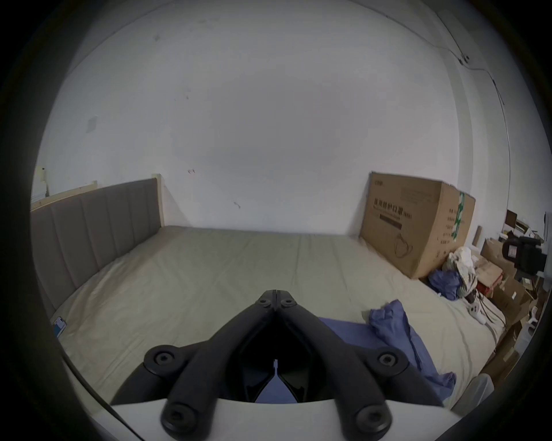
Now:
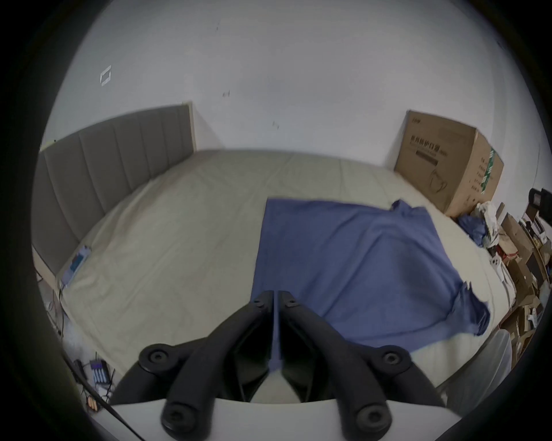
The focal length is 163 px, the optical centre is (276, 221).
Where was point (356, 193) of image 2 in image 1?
[308, 284]
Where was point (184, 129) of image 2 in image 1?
[151, 204]
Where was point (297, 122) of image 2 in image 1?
[257, 200]
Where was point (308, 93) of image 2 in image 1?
[268, 170]
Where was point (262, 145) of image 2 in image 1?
[225, 224]
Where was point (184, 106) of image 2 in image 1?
[153, 180]
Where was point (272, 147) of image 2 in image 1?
[235, 226]
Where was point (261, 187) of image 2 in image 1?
[211, 284]
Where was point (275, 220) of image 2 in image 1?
hidden
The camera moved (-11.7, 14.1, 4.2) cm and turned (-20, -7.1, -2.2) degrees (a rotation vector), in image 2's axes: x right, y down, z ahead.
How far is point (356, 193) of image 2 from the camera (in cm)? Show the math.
In image 1: (308, 284)
Lens distortion: too large to triangulate
Estimated depth ≈ 57.0 cm
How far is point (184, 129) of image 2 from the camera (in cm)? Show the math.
In image 1: (151, 204)
Lens distortion: too large to triangulate
Estimated depth ≈ 83.1 cm
